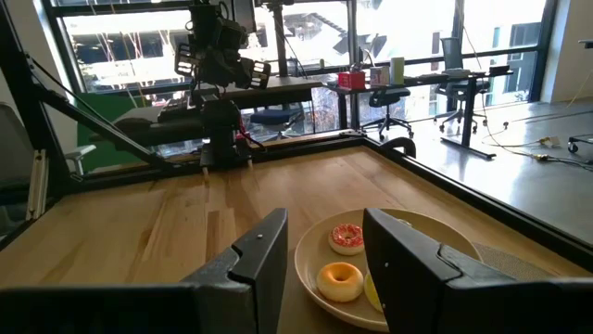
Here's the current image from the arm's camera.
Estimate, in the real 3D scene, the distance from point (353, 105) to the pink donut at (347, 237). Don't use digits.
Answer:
three hundred fifteen centimetres
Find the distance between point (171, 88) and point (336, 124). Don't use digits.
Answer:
one hundred eighty-three centimetres
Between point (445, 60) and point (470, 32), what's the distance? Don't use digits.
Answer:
seventy-two centimetres
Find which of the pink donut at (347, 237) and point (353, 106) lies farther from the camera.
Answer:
point (353, 106)
